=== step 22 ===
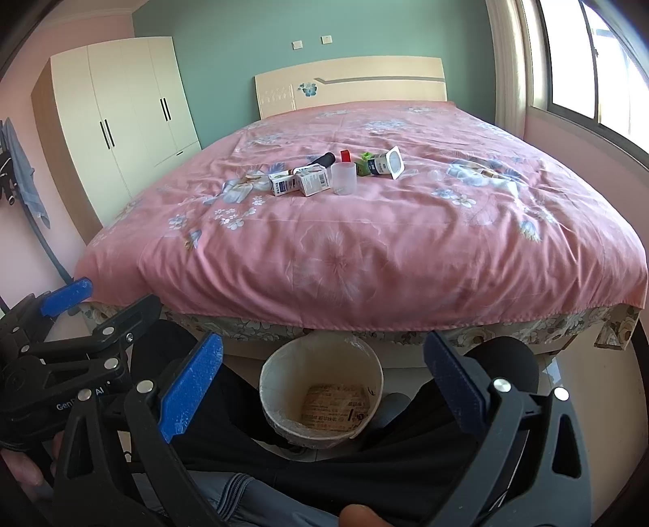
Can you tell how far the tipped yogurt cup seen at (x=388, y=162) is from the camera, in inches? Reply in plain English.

It's 19.1 in away.

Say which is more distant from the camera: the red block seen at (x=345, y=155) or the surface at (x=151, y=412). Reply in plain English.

The red block seen at (x=345, y=155), by depth.

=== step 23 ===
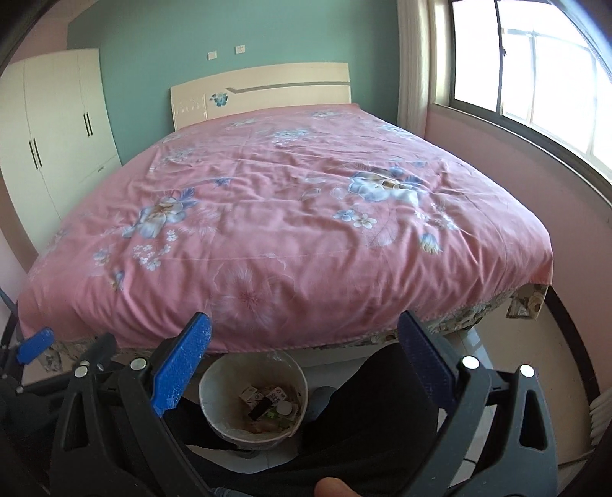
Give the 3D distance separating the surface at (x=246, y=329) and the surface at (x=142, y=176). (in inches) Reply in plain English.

Looks like 36.3 in.

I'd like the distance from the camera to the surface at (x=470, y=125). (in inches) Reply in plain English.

46.7 in or so.

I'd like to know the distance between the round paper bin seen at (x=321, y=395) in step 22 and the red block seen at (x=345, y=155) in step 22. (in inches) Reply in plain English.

Close to 26.4 in.

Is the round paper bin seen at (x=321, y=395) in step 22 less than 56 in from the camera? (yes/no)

yes

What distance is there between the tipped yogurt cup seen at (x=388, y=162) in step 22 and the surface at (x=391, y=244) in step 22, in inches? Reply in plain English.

Estimated: 9.3 in.

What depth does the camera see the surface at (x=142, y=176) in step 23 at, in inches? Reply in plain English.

The surface at (x=142, y=176) in step 23 sits about 33.3 in away.

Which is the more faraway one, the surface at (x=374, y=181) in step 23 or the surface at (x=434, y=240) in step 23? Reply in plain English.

The surface at (x=374, y=181) in step 23 lies farther out.

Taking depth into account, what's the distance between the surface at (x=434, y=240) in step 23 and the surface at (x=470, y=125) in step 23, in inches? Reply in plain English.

approx 59.9 in

